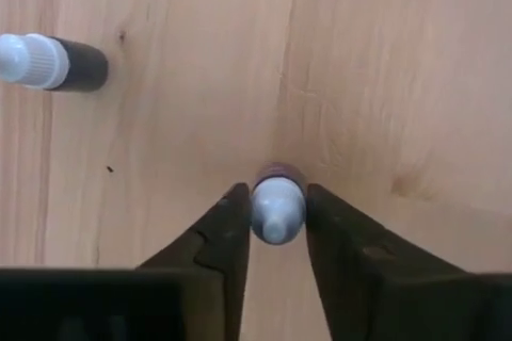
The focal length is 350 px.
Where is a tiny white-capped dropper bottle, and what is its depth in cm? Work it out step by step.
Pixel: (35, 60)
Edges: (35, 87), (46, 36)
Size in pixels = √((46 - 35)² + (87 - 36)²) = 52 px
True size ≈ 1.6 cm
Distance from the camera = focal length × true size / size in pixels = 350 × 1.6 / 52 = 10.8 cm
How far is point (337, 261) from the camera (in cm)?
8.3
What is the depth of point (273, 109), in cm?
13.2
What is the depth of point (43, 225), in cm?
15.5
